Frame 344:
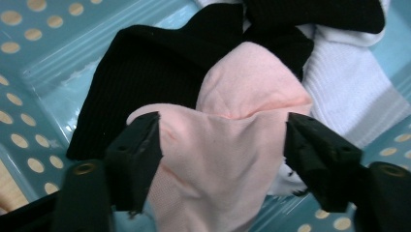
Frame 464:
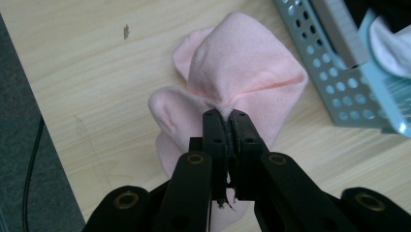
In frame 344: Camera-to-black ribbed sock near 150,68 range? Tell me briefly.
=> I'd estimate 14 cm.
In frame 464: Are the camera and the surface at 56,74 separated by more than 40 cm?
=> No.
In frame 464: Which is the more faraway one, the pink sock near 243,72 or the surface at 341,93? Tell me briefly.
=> The surface at 341,93 is the farther one.
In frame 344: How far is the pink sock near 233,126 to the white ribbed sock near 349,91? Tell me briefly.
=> Straight line: 10 cm.
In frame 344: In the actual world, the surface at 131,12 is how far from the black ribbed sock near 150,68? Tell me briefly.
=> Looks like 5 cm.
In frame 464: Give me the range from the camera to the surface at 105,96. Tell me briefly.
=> Close to 22 cm.
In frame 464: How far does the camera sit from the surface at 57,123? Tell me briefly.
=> 22 cm or so.
